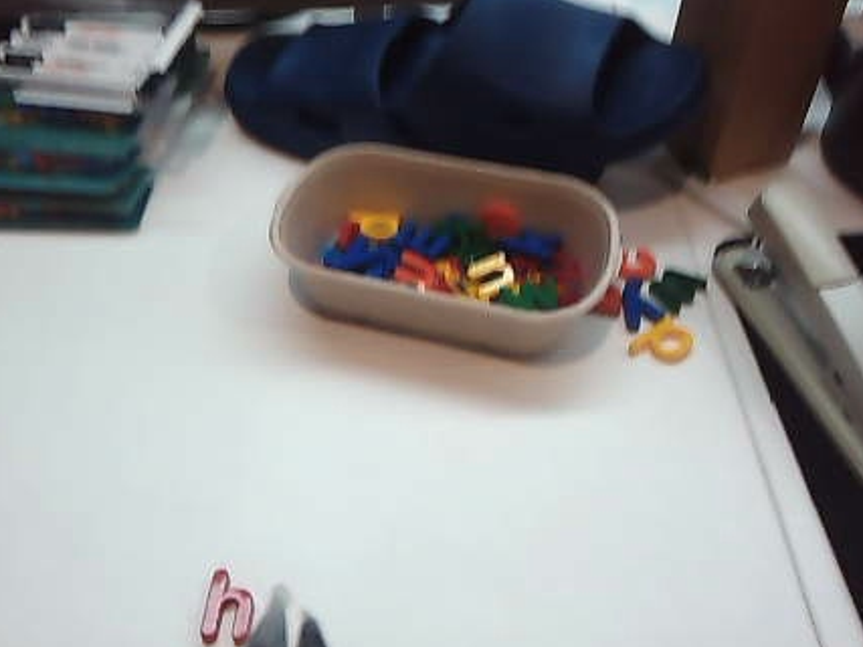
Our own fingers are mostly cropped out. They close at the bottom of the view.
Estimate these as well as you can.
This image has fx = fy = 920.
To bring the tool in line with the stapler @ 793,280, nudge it right.
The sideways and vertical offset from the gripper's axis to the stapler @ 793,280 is 22 cm to the right and 17 cm down.
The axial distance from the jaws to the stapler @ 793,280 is 35 cm.
